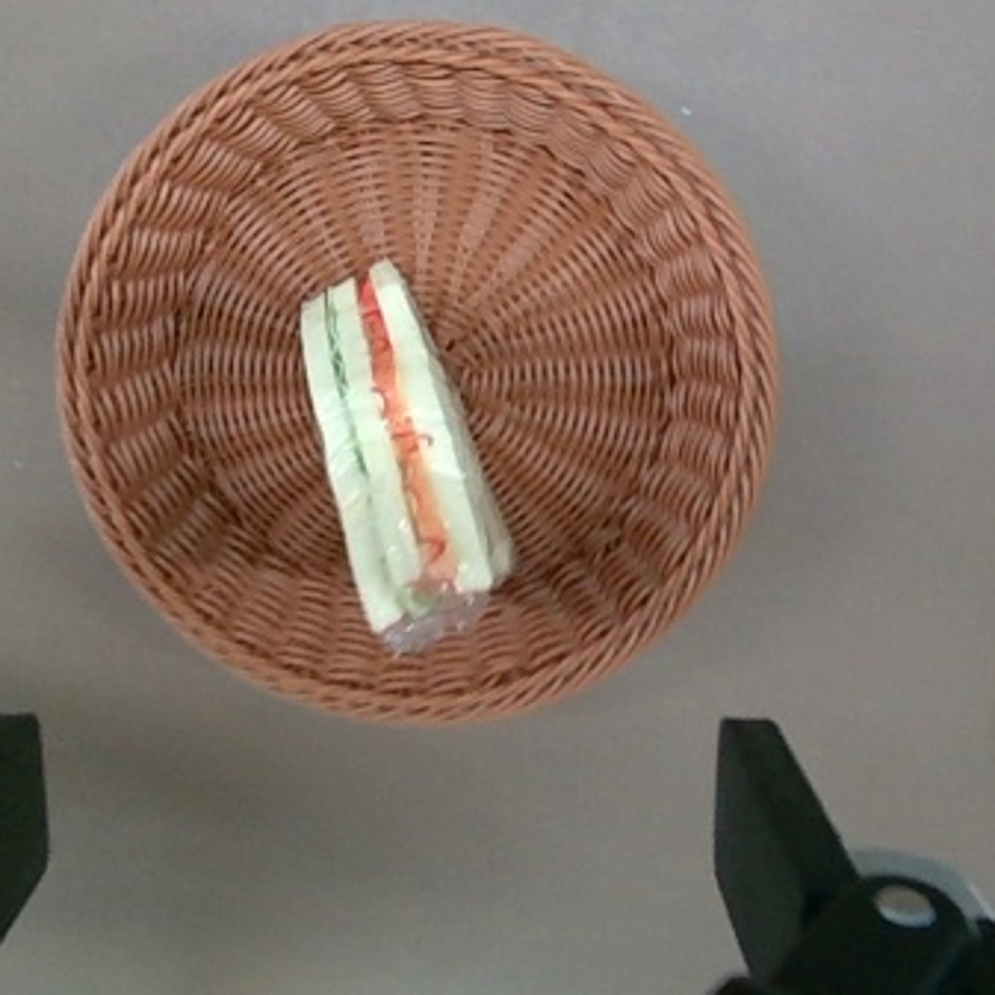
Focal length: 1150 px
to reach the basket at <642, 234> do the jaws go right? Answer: Yes
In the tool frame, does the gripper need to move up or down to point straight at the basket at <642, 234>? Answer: Up
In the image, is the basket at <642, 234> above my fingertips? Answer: Yes
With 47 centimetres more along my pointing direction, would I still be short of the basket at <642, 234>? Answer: No
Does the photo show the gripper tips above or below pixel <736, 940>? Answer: Above
